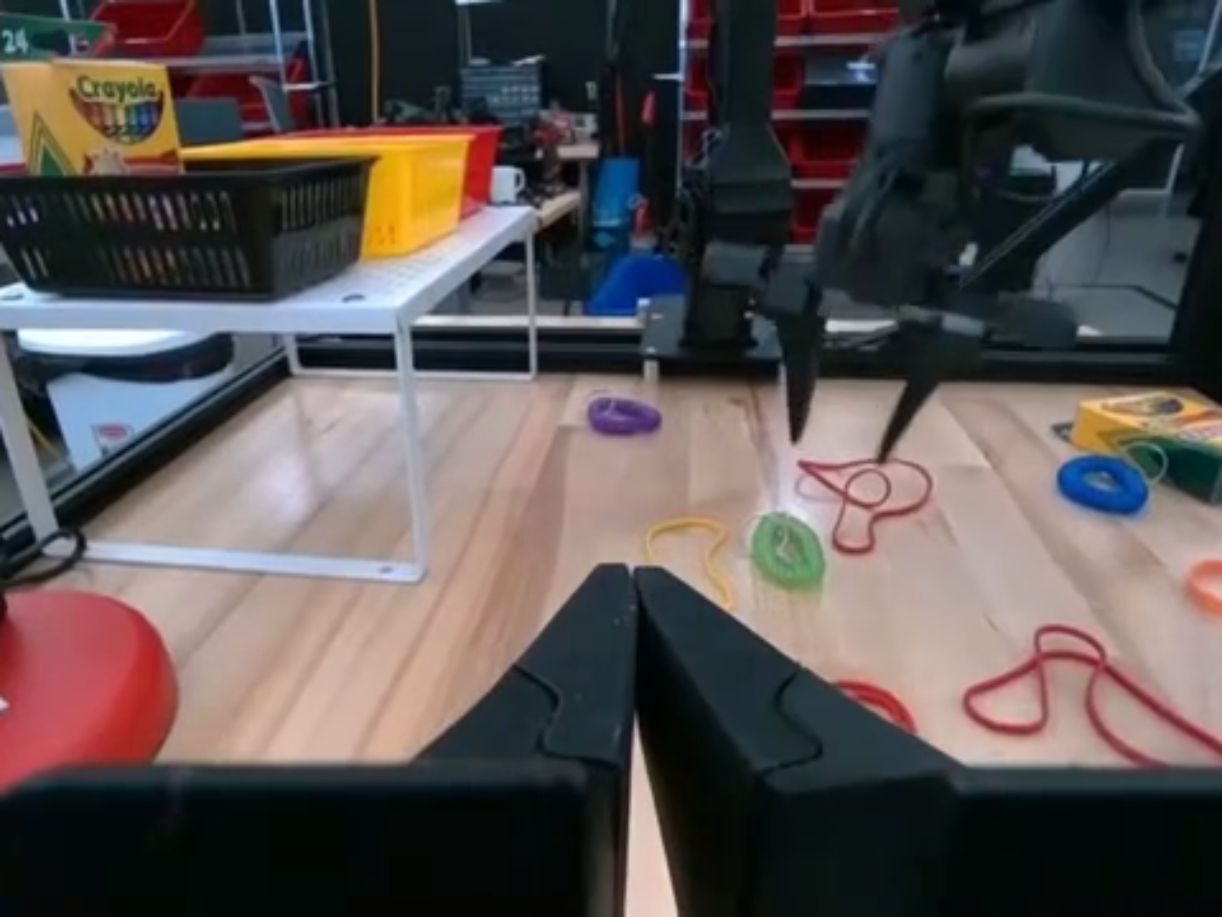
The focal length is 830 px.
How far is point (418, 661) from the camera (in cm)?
34.8
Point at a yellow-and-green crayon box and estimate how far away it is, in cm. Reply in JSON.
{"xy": [90, 105], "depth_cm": 36.1}
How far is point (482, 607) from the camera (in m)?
0.384
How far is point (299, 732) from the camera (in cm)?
31.1
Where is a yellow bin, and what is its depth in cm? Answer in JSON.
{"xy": [413, 199], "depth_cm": 43.7}
